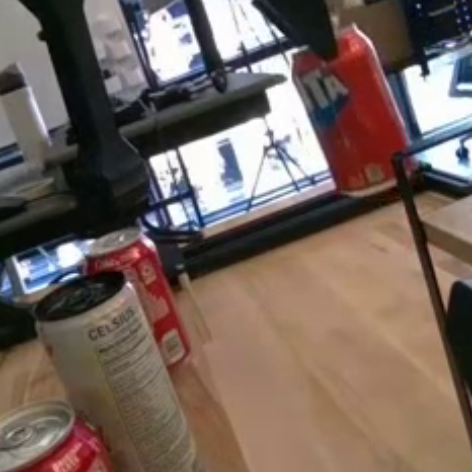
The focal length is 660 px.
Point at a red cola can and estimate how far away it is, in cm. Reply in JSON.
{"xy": [341, 86], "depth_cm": 48.8}
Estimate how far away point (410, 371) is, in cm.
45.8
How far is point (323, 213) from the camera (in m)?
0.787
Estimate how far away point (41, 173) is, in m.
1.455
